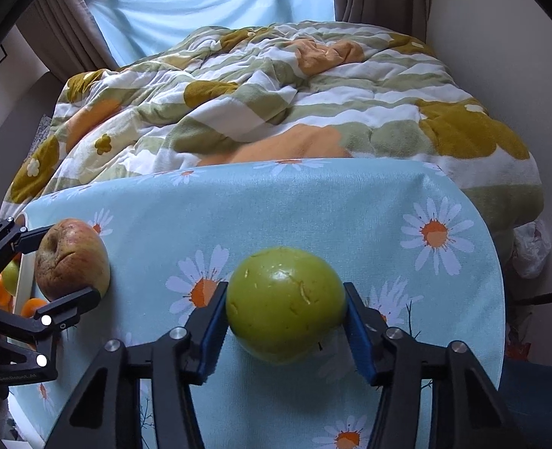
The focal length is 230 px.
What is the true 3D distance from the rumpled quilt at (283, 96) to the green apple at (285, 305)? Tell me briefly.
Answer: Just about 487 mm.
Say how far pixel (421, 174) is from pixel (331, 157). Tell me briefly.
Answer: Close to 194 mm.
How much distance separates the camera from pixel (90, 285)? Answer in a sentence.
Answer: That's 120 mm.
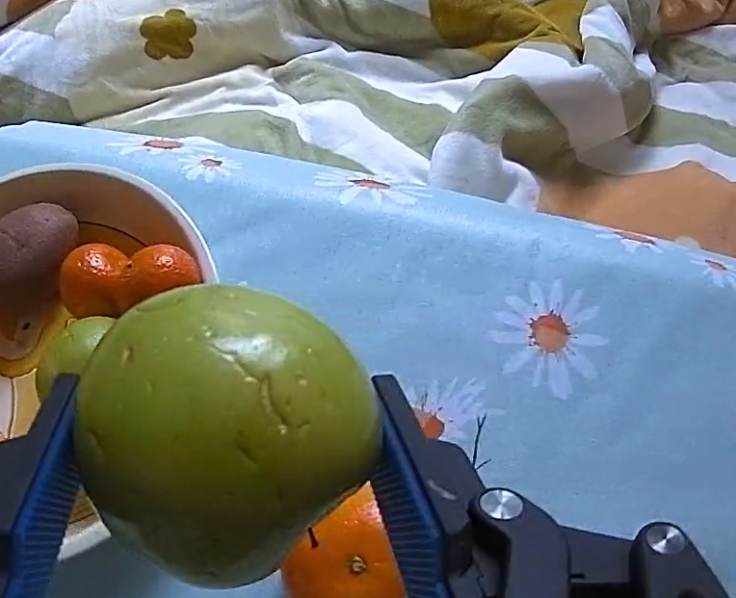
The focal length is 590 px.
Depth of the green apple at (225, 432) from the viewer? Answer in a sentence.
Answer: The depth is 82 mm.
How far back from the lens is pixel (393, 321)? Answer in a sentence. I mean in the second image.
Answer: It's roughly 267 mm from the lens.
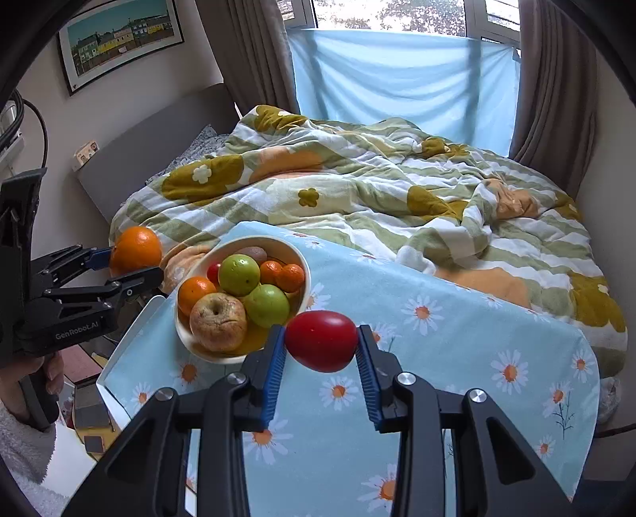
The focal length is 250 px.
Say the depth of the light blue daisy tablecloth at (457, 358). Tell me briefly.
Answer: About 243 mm.
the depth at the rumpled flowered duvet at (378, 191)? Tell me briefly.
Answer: Somewhere near 690 mm.
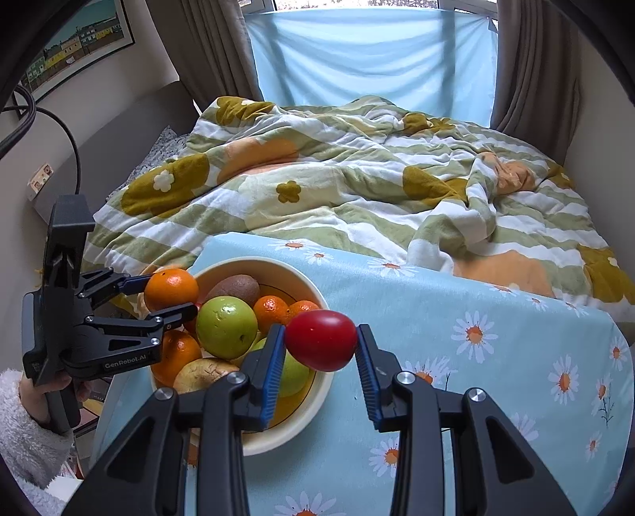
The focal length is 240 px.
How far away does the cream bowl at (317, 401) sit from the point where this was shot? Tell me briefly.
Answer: Looks like 168 mm.
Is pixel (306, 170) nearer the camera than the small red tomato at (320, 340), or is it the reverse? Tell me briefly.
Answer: The small red tomato at (320, 340), it seems.
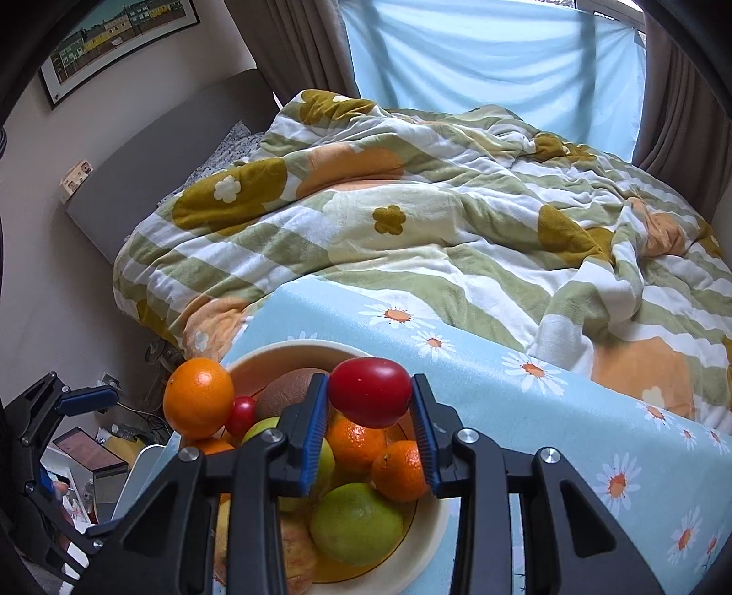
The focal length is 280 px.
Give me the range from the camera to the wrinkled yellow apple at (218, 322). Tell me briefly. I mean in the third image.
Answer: Looks like 246 mm.
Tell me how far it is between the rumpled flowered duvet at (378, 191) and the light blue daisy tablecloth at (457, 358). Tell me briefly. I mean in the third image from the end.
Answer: Looks like 564 mm.
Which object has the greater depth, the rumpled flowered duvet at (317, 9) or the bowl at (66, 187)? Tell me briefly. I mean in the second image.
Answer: The rumpled flowered duvet, I'd say.
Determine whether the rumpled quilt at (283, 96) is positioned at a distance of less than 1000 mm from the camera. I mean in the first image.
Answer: yep
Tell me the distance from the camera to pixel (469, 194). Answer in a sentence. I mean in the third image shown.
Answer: It's about 679 mm away.
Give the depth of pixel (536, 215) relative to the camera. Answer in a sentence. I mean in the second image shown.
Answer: The depth is 304 mm.
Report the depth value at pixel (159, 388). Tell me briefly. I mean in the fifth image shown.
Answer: 993 mm or so.
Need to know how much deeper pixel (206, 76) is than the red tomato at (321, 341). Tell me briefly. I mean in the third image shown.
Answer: 964 mm, approximately.
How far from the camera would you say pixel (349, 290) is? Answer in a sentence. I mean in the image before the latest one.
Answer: That's 259 mm.
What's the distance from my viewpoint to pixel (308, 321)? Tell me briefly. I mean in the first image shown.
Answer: 83 mm, roughly.
